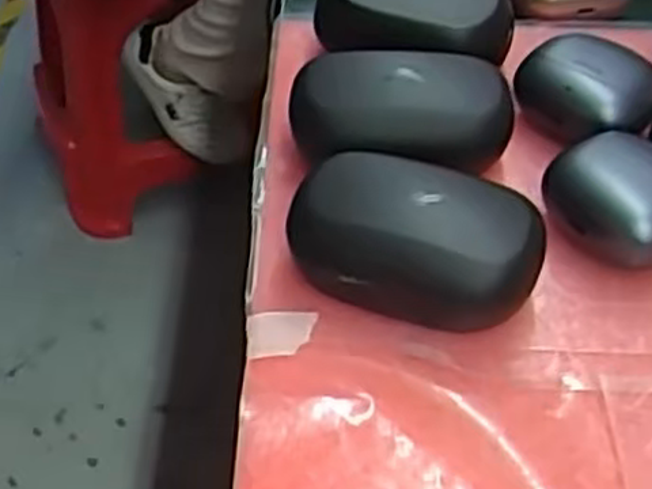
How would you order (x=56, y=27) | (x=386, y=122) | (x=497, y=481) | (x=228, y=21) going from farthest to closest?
(x=56, y=27), (x=228, y=21), (x=386, y=122), (x=497, y=481)

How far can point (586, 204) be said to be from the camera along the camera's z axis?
13.66 inches

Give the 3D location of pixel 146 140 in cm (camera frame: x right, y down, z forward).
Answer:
(-24.1, -13.9, 129.2)

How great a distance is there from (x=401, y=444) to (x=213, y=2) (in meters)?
0.846

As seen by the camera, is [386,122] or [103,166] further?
[103,166]

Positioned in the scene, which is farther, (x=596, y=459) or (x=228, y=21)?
(x=228, y=21)

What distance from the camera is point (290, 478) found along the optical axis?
11.75 inches

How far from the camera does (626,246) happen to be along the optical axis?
13.54 inches

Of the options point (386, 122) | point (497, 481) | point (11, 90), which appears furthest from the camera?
point (11, 90)

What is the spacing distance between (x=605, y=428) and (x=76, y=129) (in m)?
1.108

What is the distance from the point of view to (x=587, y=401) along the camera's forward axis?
1.041 ft

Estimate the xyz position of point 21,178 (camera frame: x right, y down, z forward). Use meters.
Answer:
(-0.440, -0.095, 1.395)

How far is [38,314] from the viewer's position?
126.6 cm

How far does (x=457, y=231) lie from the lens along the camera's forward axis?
1.055 feet

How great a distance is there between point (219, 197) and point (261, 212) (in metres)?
0.915

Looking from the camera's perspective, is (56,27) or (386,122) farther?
(56,27)

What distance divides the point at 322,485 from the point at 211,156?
1.010m

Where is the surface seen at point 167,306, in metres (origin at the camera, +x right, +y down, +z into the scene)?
(-0.201, 0.078, 1.236)

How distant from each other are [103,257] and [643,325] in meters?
1.061

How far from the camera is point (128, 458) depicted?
44.04 inches

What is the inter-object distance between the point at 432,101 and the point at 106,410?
87.0 centimetres

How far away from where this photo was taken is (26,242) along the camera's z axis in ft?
4.363

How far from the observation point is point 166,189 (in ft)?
4.310
